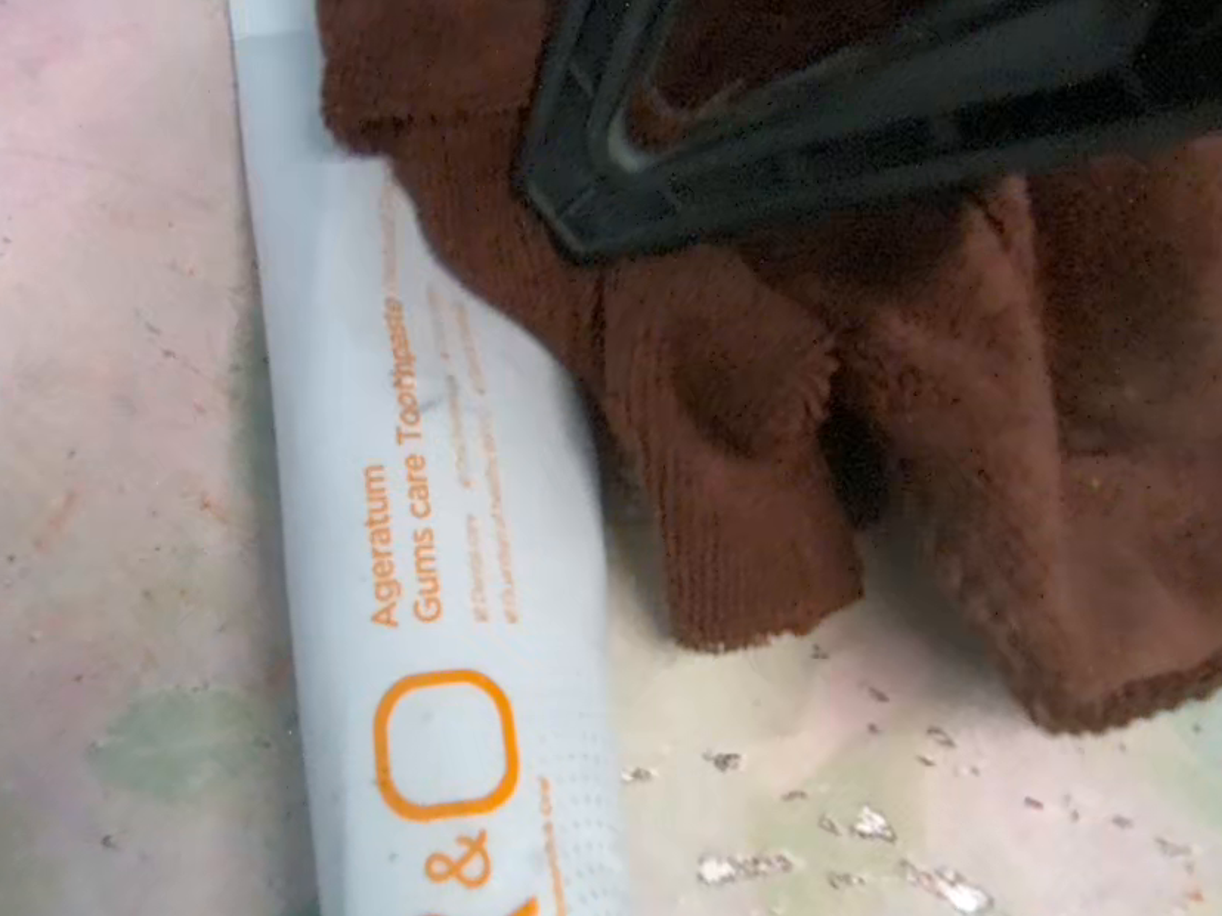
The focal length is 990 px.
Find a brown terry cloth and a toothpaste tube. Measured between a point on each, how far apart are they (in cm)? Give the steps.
Brown terry cloth: at (1160, 365), depth ≈ 11.2 cm
Toothpaste tube: at (441, 513), depth ≈ 10.7 cm
Gap across the image ≈ 8.3 cm
Depth gap = 11.2 - 10.7 = 0.5 cm
Distance = √(gap across the image² + depth gap²) = √(8.3² + 0.5²) = 8.3 cm
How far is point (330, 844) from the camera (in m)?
0.100
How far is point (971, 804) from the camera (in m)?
0.120
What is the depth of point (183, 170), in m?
0.139
